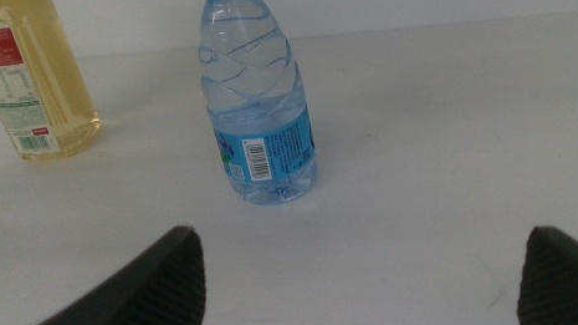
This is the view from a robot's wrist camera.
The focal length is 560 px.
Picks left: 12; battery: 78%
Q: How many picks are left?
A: There are 12 picks left.
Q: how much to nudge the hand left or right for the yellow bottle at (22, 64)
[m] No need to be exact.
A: 0.25 metres to the left.
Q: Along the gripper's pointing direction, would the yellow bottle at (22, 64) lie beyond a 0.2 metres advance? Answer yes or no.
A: Yes.
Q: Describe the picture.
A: Two dark gripper fingers face a pale surface where a clear bottle with a blue label stands, with a bottle of yellow liquid partly in view at the left.
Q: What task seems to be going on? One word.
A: Grasping
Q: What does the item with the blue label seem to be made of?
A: Clear plastic
